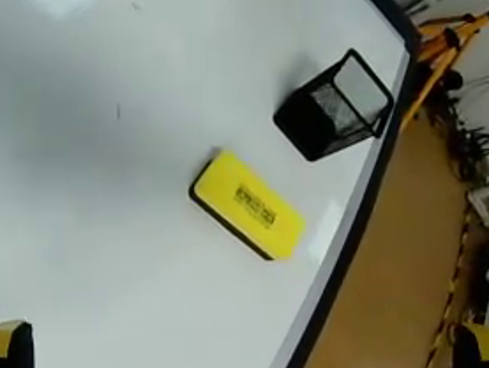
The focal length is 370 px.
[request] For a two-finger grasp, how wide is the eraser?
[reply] 5.4 centimeters.
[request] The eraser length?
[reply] 11.6 centimeters.
